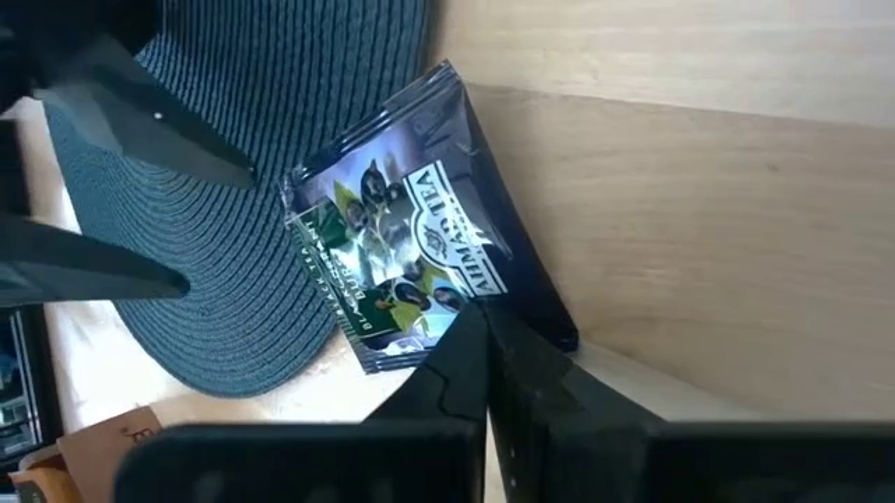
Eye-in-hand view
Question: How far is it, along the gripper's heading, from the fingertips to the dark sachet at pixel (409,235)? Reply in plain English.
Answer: The forward distance from the fingertips along the gripper's pointing direction to the dark sachet at pixel (409,235) is 0.7 cm.

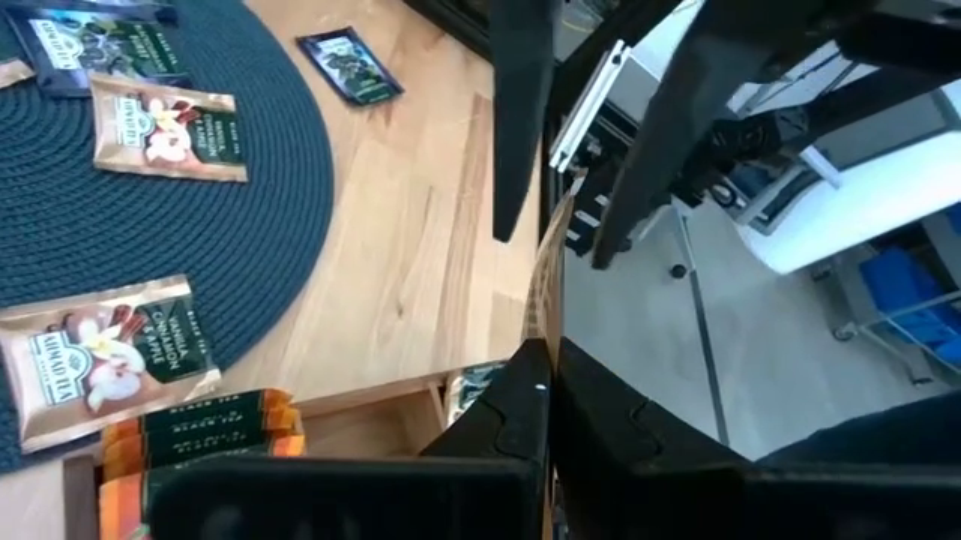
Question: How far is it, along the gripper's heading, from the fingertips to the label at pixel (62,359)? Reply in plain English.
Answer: The forward distance from the fingertips along the gripper's pointing direction to the label at pixel (62,359) is 9.6 cm.

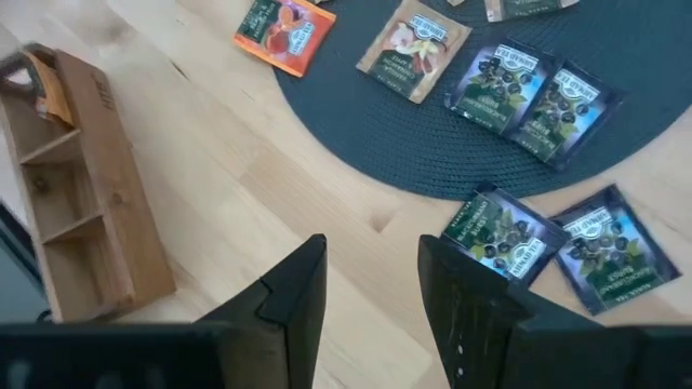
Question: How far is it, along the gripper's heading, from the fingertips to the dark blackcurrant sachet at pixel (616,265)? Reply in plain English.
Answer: The forward distance from the fingertips along the gripper's pointing direction to the dark blackcurrant sachet at pixel (616,265) is 12.8 cm.

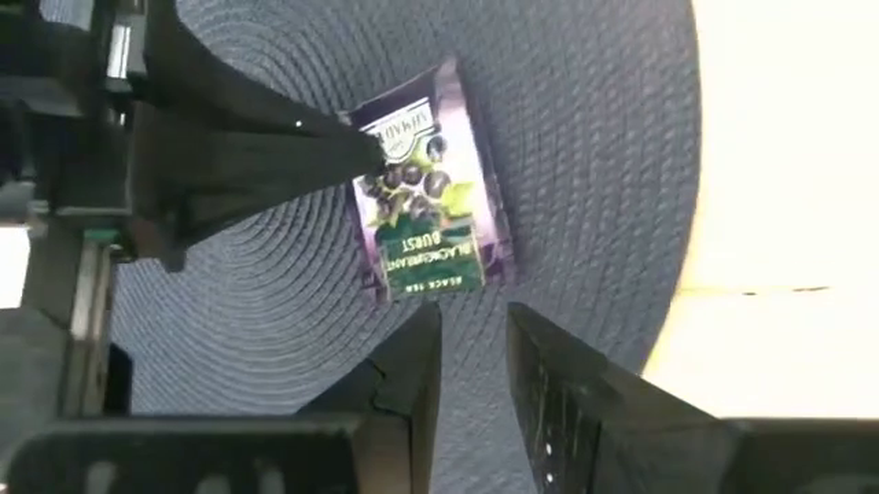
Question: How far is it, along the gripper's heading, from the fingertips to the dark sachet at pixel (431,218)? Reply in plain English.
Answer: The forward distance from the fingertips along the gripper's pointing direction to the dark sachet at pixel (431,218) is 5.5 cm.

